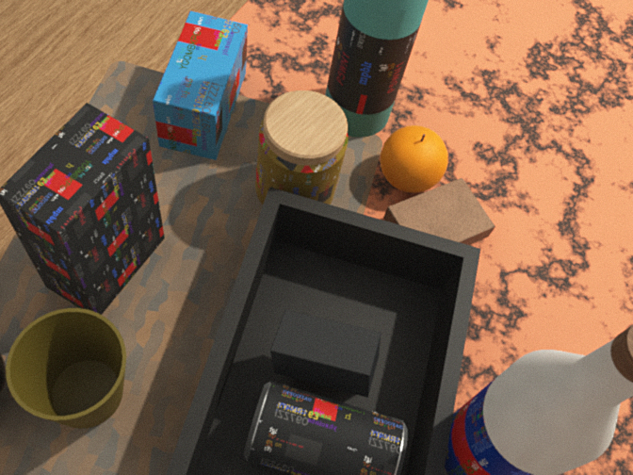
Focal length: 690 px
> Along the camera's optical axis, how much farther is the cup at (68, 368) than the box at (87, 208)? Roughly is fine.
101 mm
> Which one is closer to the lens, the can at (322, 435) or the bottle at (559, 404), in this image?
the bottle
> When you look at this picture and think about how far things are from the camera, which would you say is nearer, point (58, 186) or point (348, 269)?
point (58, 186)
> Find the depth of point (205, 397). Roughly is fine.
534 mm
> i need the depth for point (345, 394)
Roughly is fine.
622 mm
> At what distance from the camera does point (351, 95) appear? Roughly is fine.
707 mm
